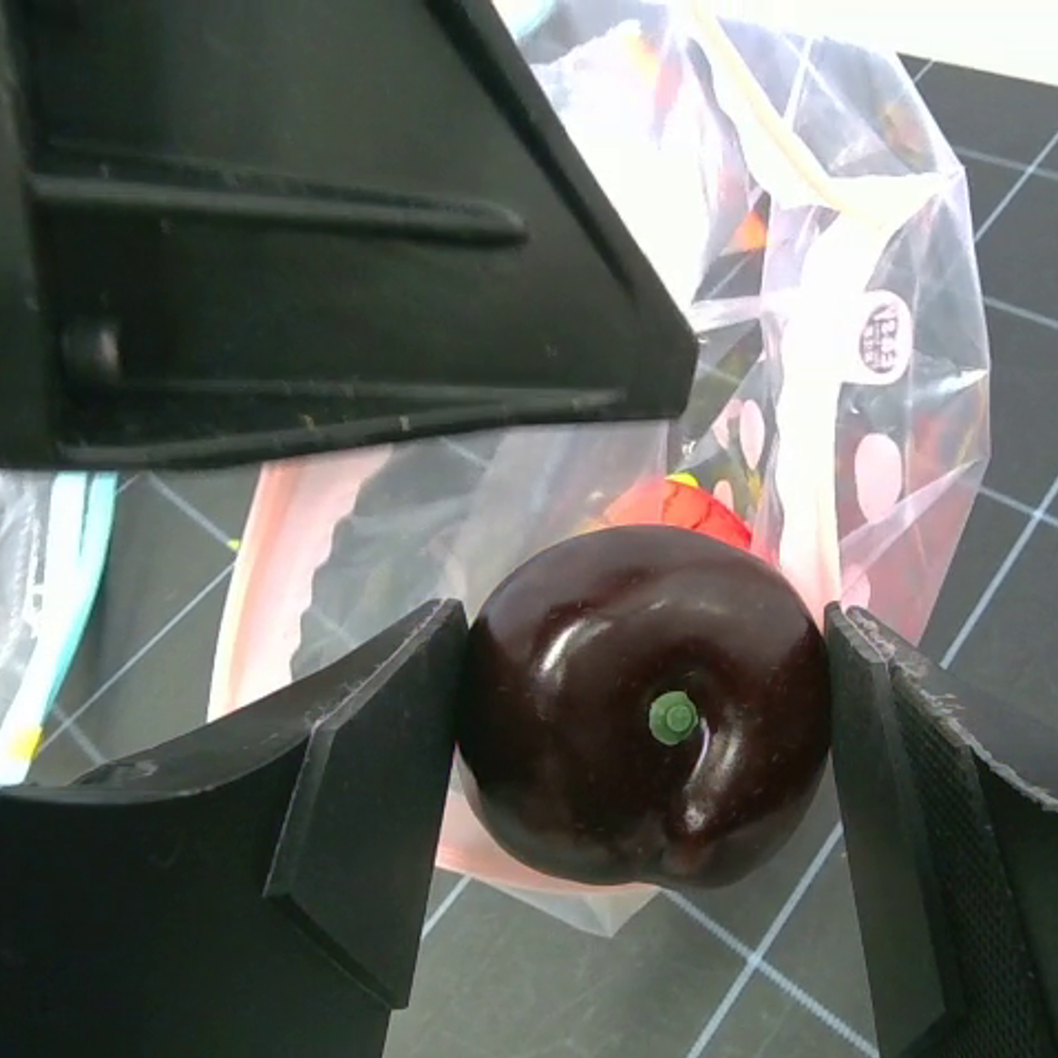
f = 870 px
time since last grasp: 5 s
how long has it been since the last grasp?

it has been 5 s since the last grasp.

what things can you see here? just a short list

dark round fruit, clear plastic bags, red item, gripper, dark grid-lined surface

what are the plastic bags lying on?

the plastic bags are lying on a dark surface with a light grid of lines.

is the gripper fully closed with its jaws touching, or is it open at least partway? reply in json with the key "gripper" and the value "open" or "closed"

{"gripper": "open"}

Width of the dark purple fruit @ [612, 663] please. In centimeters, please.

about 5.7 centimetres

